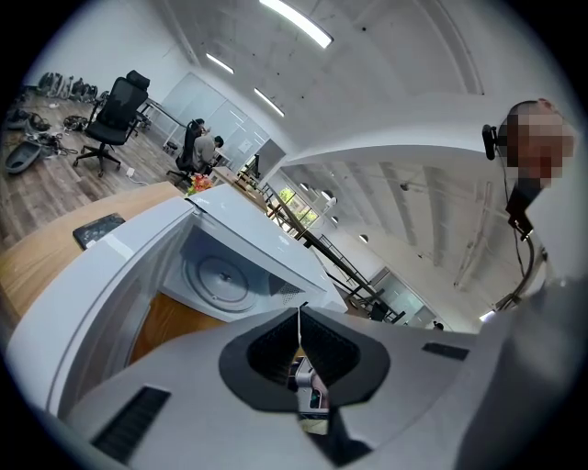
deeper object, the surface at 399,248 vs the surface at 300,230: the surface at 399,248
the surface at 300,230 distance from the surface at 252,244: 112 centimetres
camera depth of the surface at 310,291: 32 centimetres
spatial distance the surface at 269,121 to the surface at 261,146: 90 centimetres
